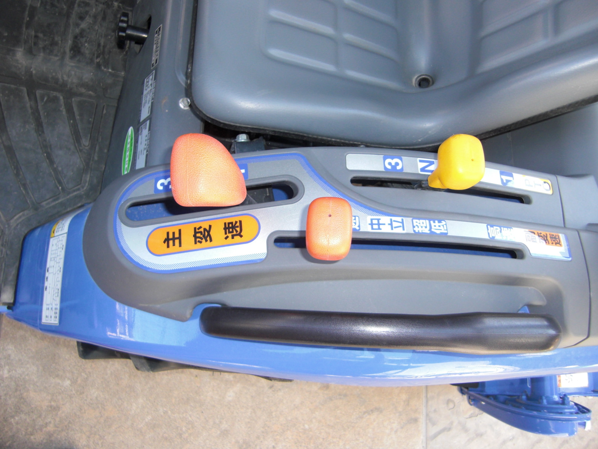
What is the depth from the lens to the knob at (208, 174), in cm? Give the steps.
Edges: (170, 179), (244, 179)
Real span across the line of sight ~ 7.0 cm
Span in the image = 244 - 170 = 74 px
Focal length ~ 480 px
Depth = focal length * real span / span in the image = 480 * 7.0 / 74 = 45.4 cm
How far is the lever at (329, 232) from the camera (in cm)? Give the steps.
Edges: (328, 196), (328, 260)
Real span across the line of sight ~ 6.1 cm
Span in the image = 260 - 196 = 64 px
Depth = focal length * real span / span in the image = 480 * 6.1 / 64 = 45.8 cm
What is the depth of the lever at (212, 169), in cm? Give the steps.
Edges: (170, 179), (244, 179)
Real span across the line of sight ~ 7.0 cm
Span in the image = 244 - 170 = 74 px
Depth = focal length * real span / span in the image = 480 * 7.0 / 74 = 45.4 cm
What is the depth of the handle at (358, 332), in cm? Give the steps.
Edges: (201, 325), (561, 334)
Real span across the line of sight ~ 38.0 cm
Span in the image = sqrt((561 - 201)**2 + (334 - 325)**2) = 360 px
Depth = focal length * real span / span in the image = 480 * 38.0 / 360 = 50.7 cm
